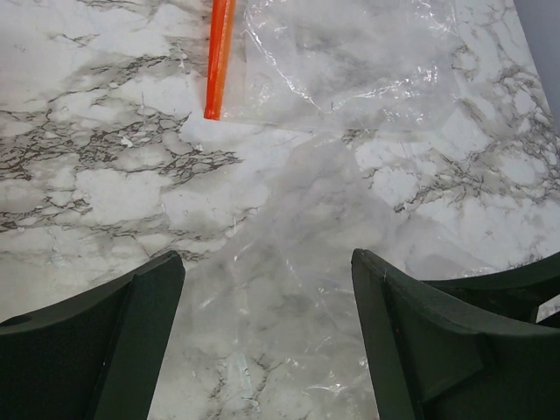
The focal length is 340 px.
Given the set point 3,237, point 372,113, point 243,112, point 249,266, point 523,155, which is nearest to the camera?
point 3,237

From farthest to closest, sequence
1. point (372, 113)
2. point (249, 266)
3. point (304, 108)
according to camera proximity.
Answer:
point (372, 113), point (304, 108), point (249, 266)

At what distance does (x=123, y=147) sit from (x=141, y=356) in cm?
19.5

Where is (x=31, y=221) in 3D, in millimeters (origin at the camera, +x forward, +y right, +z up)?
(223, -166, -5)

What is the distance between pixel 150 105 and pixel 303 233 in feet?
0.55

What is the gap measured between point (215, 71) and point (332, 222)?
16.7 centimetres

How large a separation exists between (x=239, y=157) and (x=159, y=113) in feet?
0.24

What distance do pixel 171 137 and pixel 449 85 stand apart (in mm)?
373

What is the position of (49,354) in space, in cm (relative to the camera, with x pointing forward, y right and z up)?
(6.4, -4.4, -2.6)

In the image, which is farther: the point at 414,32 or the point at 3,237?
the point at 414,32

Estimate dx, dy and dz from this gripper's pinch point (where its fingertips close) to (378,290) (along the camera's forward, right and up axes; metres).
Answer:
(-0.038, 0.038, -0.006)

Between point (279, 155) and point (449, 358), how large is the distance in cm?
26.5

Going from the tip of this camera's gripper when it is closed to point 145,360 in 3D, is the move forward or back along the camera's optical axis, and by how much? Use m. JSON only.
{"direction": "back", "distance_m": 0.041}

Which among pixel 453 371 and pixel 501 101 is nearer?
pixel 453 371

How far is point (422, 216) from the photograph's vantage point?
37.8cm

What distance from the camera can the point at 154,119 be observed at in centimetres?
27.2

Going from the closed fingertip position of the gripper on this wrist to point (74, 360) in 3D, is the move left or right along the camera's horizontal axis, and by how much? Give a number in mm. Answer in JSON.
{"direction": "left", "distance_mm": 37}

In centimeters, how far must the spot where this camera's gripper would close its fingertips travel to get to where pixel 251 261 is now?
13.7

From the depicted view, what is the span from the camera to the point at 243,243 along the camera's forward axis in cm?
28.3

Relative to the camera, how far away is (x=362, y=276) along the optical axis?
0.13 meters

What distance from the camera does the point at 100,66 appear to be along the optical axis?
0.26 m

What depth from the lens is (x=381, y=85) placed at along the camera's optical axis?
0.39 meters

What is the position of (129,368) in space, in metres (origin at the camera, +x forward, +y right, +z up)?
(0.096, -0.044, -0.044)

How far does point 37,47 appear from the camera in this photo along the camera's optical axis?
0.25 meters

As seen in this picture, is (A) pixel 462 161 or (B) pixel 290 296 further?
(A) pixel 462 161

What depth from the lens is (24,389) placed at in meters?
0.06

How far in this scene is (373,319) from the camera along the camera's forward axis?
0.12m
